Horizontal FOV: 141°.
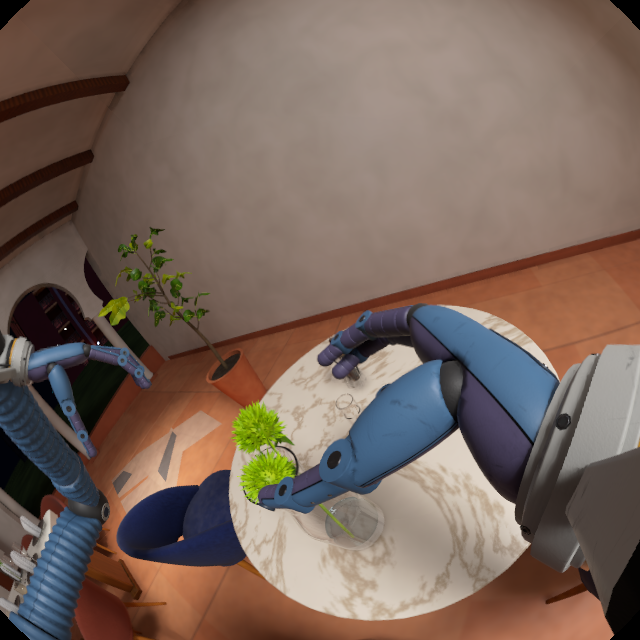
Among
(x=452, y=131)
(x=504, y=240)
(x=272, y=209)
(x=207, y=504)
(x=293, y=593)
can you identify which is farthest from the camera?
(x=272, y=209)

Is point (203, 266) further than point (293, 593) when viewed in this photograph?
Yes

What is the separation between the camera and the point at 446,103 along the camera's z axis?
113.5 cm

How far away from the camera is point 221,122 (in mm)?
1644

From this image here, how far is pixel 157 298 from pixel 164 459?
2.511 m

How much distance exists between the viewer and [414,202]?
5.484 feet

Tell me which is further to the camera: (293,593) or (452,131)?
(452,131)

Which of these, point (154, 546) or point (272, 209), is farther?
point (272, 209)

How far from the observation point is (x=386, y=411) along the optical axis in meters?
0.084

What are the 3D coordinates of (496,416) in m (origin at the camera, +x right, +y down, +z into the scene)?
(0.047, 0.026, 0.055)

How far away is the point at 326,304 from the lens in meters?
2.543

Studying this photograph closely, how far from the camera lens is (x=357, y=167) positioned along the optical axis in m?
1.643

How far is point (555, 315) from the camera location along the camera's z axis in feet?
3.767

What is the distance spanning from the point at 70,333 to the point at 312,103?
42.893 m

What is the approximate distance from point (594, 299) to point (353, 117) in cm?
202.8

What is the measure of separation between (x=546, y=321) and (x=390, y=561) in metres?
1.605

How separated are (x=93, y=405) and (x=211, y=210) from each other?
7004mm

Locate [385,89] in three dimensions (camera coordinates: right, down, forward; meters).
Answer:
(0.434, -1.527, 1.207)

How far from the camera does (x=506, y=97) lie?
92.7 cm

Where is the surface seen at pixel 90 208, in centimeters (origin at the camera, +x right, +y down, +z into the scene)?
(-375.8, -182.6, 279.9)

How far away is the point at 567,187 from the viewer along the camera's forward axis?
42.94 inches

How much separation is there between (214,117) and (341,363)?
8.000 feet

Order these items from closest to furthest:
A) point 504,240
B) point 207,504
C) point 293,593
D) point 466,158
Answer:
point 293,593, point 207,504, point 466,158, point 504,240
